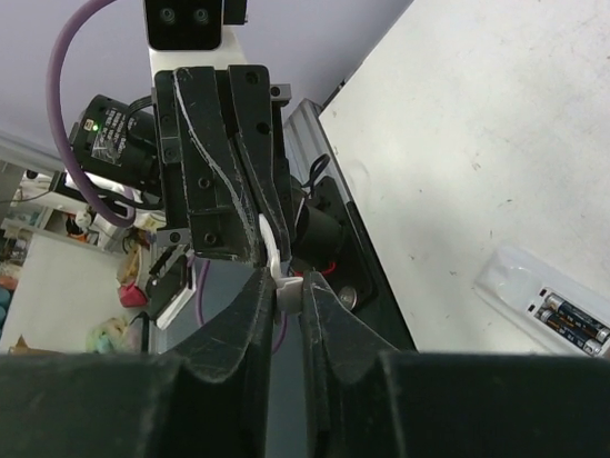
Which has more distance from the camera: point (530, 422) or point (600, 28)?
point (600, 28)
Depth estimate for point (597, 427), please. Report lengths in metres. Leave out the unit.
0.031
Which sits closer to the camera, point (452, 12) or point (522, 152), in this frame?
point (522, 152)
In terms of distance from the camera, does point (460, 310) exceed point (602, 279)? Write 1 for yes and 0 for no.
1
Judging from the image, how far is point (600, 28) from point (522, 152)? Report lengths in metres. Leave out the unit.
0.116
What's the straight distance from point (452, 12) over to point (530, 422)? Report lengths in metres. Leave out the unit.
0.572
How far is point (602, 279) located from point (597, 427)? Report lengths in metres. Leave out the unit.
0.329
